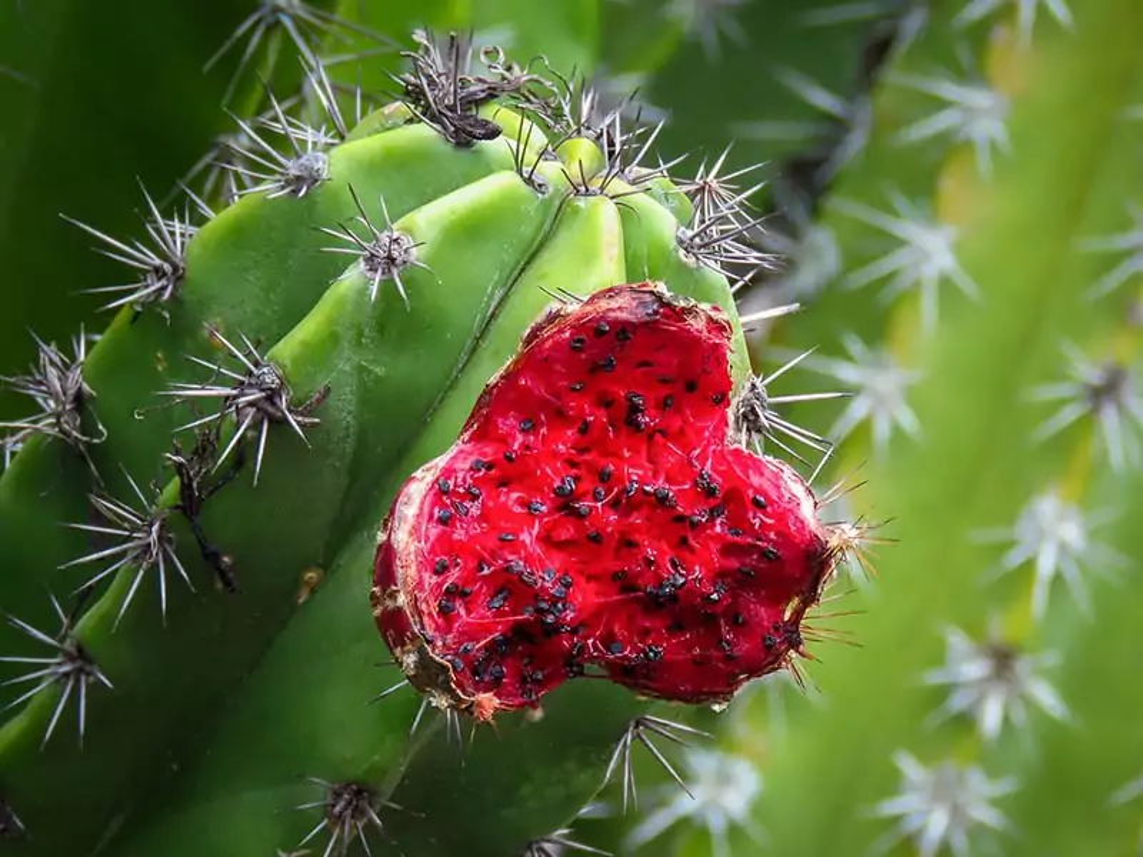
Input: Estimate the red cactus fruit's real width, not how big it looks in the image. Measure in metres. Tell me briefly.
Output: In reality, the red cactus fruit is 0.052 m wide.
